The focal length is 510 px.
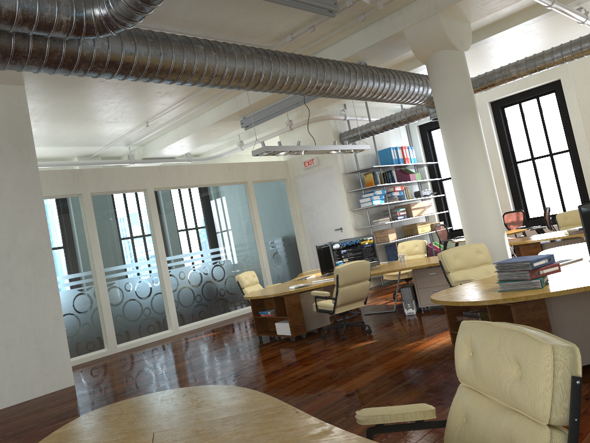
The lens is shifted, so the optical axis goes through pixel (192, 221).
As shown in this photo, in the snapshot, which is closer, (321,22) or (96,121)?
(321,22)

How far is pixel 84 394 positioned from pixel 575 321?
5314 millimetres

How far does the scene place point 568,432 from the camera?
1.59 meters

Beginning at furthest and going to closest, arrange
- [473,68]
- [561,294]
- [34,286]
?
[473,68], [34,286], [561,294]

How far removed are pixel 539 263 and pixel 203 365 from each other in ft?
13.9

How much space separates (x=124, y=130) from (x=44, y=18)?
7231 mm

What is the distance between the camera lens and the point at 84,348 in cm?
919

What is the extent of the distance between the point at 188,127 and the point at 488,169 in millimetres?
6112

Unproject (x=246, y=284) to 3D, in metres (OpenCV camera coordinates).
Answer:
(1.00, 1.17, 9.48)

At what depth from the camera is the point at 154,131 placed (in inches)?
452

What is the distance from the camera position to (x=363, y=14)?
7293mm

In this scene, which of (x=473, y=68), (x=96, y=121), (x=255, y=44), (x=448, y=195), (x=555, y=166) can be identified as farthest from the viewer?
(x=448, y=195)

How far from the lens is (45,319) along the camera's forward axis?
23.6 ft

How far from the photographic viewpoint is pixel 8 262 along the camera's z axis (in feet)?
23.0

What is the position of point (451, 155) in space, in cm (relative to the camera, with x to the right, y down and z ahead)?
(370, -95, 732)

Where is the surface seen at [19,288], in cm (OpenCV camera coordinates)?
(-240, 92, 705)

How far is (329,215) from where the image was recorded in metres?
12.6

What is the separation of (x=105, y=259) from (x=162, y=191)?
6.61 ft

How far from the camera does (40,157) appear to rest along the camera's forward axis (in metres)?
12.0

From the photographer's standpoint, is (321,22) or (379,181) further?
(379,181)

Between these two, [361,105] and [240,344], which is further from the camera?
[361,105]

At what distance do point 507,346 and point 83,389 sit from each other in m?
6.02

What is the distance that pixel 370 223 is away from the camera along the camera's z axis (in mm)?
12181
